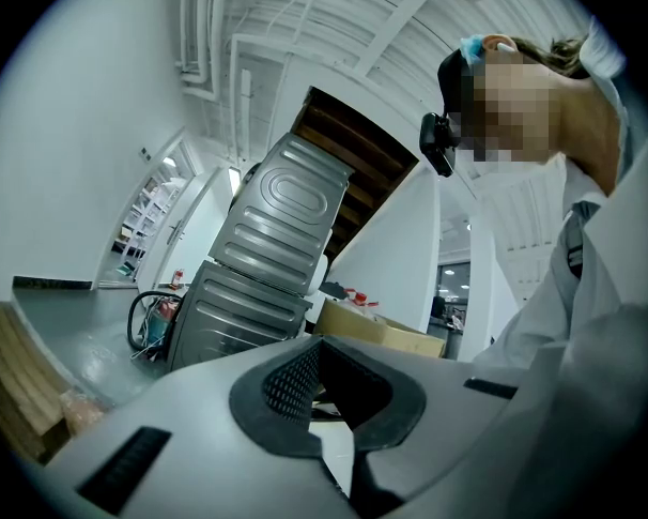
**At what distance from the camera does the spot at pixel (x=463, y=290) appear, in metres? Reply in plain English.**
Measured from the camera, the spot at pixel (x=463, y=290) is 4.454m away.

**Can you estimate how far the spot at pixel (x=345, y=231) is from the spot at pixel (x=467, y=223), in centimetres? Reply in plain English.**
The spot at pixel (x=345, y=231) lies at a distance from the spot at pixel (x=467, y=223) of about 431.6cm.

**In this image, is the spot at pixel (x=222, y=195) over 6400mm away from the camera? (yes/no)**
No.

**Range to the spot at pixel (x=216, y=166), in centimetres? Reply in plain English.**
In camera coordinates, the spot at pixel (x=216, y=166) has a depth of 178.3cm.

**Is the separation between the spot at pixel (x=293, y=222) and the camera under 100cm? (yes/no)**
Yes.

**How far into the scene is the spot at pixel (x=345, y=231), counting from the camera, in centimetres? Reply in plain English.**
Along the camera's viewing axis, the spot at pixel (x=345, y=231) is 224.9cm out.

